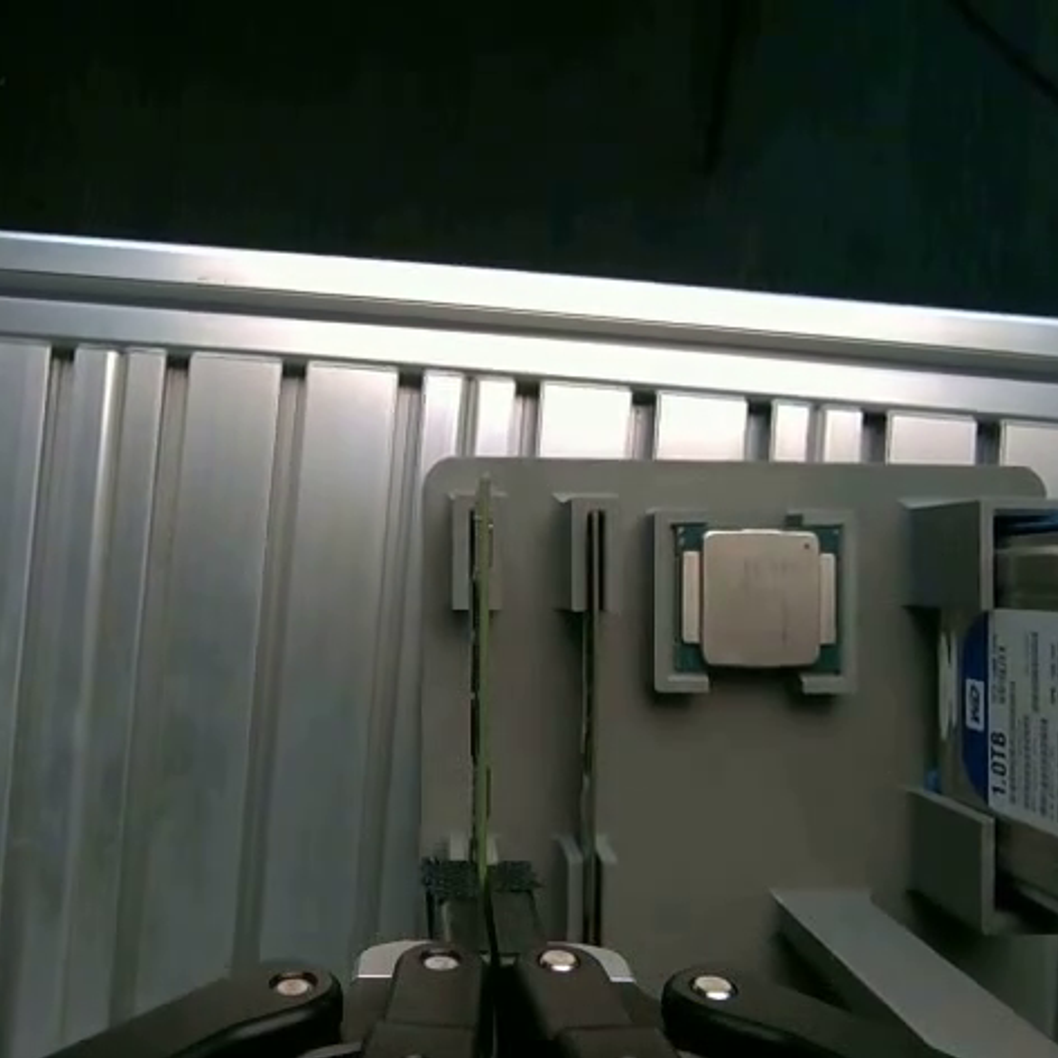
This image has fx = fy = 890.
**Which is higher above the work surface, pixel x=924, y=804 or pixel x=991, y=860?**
pixel x=991, y=860

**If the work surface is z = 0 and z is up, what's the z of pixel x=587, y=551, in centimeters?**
3.0

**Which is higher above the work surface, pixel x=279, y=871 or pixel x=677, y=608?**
pixel x=677, y=608

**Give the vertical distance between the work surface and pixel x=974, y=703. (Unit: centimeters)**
3.6

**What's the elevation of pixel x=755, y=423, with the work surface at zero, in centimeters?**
0.0

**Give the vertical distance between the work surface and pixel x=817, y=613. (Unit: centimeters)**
2.4

